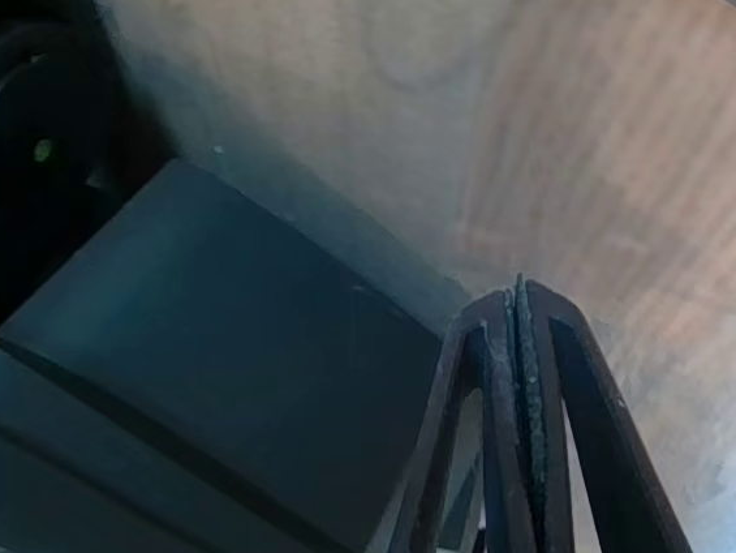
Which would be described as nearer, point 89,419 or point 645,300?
point 89,419

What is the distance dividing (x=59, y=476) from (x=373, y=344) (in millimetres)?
156

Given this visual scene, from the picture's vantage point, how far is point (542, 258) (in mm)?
378

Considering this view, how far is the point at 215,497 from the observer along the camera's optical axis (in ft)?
0.979

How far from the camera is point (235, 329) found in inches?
13.87

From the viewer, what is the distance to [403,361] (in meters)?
0.390

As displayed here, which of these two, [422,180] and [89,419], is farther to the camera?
[422,180]

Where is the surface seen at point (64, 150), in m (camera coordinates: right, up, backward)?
(-0.128, 0.052, -0.377)

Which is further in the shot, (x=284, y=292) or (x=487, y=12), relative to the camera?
(x=284, y=292)

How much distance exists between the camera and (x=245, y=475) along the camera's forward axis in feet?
1.051

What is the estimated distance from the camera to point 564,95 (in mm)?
299

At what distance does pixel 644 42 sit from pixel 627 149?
47mm

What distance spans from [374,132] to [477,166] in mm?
47

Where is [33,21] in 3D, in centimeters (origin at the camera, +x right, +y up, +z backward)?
(-12.9, 9.8, -35.0)

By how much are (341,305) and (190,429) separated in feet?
0.320

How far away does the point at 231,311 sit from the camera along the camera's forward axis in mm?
356

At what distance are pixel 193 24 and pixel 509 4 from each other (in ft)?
0.488

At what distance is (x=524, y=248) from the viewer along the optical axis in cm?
37.9

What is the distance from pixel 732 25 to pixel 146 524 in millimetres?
242

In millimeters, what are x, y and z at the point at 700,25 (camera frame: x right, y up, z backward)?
(101, 76, -252)

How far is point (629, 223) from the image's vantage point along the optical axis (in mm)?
334
